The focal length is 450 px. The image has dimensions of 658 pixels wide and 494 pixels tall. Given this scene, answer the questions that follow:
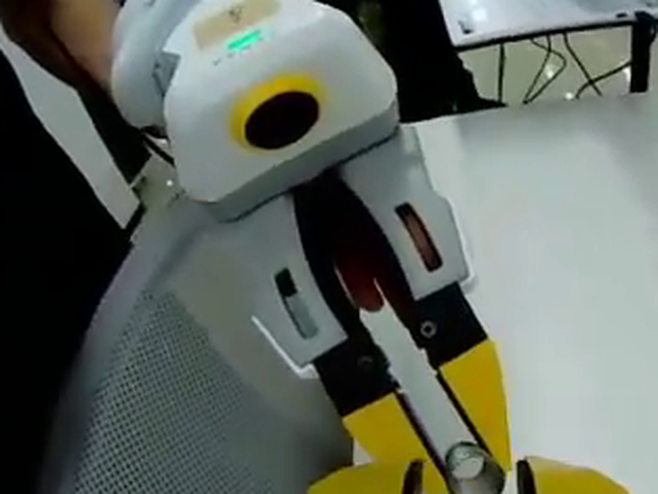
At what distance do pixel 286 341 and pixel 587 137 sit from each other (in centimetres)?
46.3

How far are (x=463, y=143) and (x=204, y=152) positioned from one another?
447 mm

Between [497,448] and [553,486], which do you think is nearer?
[553,486]

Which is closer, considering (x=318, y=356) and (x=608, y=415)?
(x=318, y=356)

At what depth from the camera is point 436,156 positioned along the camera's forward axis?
513 millimetres

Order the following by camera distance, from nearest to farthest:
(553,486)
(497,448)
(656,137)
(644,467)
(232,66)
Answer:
(553,486)
(232,66)
(497,448)
(644,467)
(656,137)

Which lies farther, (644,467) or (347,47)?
(644,467)

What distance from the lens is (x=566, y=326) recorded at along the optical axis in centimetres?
29.4

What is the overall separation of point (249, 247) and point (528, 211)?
1.050ft

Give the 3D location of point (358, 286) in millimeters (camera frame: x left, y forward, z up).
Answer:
(-12, 186, -17)

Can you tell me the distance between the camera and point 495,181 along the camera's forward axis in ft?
1.45

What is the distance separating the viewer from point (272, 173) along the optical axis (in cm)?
14.6

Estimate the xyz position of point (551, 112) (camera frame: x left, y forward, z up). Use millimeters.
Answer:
(-281, 512, 183)

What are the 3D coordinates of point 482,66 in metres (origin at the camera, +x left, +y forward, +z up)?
(-0.804, 2.251, 1.032)

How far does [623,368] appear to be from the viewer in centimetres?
25.1

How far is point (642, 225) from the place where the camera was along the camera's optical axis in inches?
12.99

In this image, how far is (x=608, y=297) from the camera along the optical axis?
0.29 metres

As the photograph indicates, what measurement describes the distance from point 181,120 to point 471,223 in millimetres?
343

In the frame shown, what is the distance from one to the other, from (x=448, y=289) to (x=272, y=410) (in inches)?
9.20

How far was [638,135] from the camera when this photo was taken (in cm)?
42.3

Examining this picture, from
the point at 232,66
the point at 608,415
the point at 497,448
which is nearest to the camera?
the point at 232,66

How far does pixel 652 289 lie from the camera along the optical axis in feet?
0.93

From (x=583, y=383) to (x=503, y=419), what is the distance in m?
0.17
